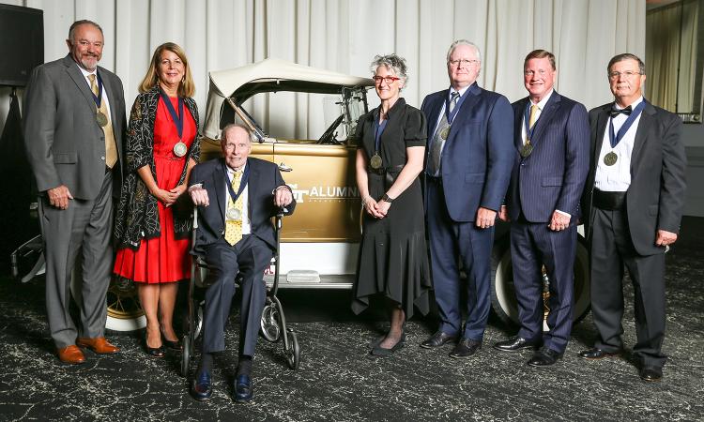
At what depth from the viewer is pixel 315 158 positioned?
13.2ft

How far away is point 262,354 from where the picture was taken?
143 inches

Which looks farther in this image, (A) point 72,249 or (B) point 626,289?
(B) point 626,289

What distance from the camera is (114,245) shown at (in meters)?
3.62

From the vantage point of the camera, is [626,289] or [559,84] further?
[559,84]

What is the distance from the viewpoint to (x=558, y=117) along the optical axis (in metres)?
3.46

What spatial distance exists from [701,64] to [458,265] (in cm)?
787

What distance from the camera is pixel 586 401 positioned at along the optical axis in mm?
2998

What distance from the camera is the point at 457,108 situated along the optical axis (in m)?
3.61

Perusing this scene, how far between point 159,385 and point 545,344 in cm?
202

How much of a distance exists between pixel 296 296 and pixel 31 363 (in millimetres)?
2079

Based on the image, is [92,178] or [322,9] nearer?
[92,178]

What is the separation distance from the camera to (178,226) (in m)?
3.54

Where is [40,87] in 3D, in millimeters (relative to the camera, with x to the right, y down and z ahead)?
(-1574, -624, 3324)

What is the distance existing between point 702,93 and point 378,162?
8.11 metres

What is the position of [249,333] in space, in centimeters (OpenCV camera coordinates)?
(-48, 57, 308)

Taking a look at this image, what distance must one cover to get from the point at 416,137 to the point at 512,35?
4.36 metres

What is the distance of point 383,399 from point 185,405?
88 centimetres

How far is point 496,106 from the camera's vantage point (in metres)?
3.53

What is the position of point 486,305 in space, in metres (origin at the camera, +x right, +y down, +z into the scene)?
(0.75, 0.53, 3.68)

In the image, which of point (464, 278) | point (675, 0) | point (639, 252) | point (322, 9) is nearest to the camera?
point (639, 252)

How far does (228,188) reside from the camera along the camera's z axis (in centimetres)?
331

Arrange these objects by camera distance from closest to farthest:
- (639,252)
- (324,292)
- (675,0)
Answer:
(639,252)
(324,292)
(675,0)
